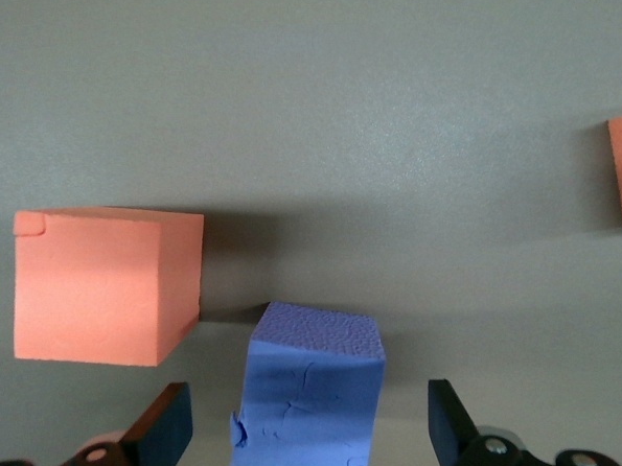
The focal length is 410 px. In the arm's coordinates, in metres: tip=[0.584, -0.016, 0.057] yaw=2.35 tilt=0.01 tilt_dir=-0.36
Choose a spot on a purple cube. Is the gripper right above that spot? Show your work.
Purple cube: at (309, 395)
Going straight down, the gripper lands at: (311, 379)
Offset right in the picture ≈ 0.000 m
Offset up in the picture ≈ -0.007 m
Picture right, in the arm's axes = (cos(yaw), sin(yaw)) = (cos(2.35), sin(2.35)) = (-0.703, 0.711)
Picture up, in the arm's axes = (-sin(yaw), cos(yaw)) = (-0.711, -0.703)
Move = offset right × picture right + offset up × picture up = 0.000 × (-0.703, 0.711) + (-0.007) × (-0.711, -0.703) = (0.005, 0.005) m
Goal = tip + move = (0.584, -0.016) + (0.005, 0.005) = (0.589, -0.011) m
Length of the move = √(0.005² + 0.005²) = 0.007 m
Lined up (within 0.02 m)? 0.007 < 0.02, so yes
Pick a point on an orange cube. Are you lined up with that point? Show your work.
Orange cube: at (105, 283)
Going straight down, the gripper lands at: (311, 379)
Offset right in the picture ≈ -0.082 m
Offset up in the picture ≈ 0.042 m
Picture right, in the arm's axes = (cos(yaw), sin(yaw)) = (cos(2.35), sin(2.35)) = (-0.703, 0.711)
Picture up, in the arm's axes = (-sin(yaw), cos(yaw)) = (-0.711, -0.703)
Move = offset right × picture right + offset up × picture up = -0.082 × (-0.703, 0.711) + 0.042 × (-0.711, -0.703) = (0.028, -0.088) m
Goal = tip + move = (0.584, -0.016) + (0.028, -0.088) = (0.612, -0.104) m
Length of the move = √(0.028² + (-0.088)²) = 0.092 m
Lined up (within 0.02 m)? 0.092 ≥ 0.02, so no
